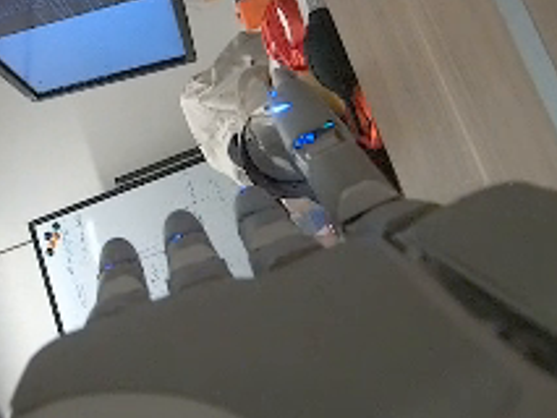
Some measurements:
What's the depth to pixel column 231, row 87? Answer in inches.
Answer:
56.3 in
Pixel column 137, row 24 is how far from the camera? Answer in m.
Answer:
0.967 m
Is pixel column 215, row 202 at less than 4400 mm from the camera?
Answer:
Yep
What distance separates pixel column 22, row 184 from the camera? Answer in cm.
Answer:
219.3 cm
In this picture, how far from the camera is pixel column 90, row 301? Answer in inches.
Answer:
77.6 in
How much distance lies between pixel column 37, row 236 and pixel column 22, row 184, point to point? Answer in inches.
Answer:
13.4 in
